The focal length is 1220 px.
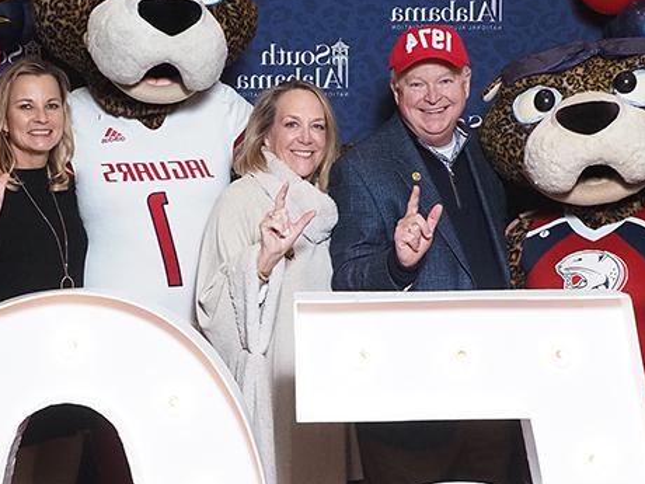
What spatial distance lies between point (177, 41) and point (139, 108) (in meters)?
0.23

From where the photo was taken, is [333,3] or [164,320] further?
[333,3]

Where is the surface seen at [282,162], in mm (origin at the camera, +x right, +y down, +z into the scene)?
(-91, -182, 2802)

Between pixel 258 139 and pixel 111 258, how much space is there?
45 centimetres

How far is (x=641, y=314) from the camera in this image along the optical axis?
287 cm

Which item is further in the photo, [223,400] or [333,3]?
[333,3]

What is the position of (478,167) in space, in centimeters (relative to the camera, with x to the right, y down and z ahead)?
(38, -18, 301)

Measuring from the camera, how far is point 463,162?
9.85ft

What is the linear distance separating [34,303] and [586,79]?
4.97 feet

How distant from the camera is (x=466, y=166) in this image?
9.84ft

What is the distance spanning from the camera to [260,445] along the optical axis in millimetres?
2659

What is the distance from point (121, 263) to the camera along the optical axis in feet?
9.51

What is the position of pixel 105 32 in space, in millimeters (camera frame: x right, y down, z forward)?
(-495, -477, 2822)

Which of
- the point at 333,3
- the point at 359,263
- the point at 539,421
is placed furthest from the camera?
the point at 333,3

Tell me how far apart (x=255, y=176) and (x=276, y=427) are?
570 millimetres

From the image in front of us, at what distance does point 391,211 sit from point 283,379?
46 cm

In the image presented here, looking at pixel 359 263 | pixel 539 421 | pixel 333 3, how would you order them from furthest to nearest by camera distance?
pixel 333 3 > pixel 359 263 > pixel 539 421

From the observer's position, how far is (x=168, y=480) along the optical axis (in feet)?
6.41

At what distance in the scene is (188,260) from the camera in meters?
2.92

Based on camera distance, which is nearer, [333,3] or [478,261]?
[478,261]

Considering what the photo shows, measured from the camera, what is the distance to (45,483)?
291 centimetres

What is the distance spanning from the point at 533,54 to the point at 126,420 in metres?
1.78

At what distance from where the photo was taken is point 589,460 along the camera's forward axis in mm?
1940
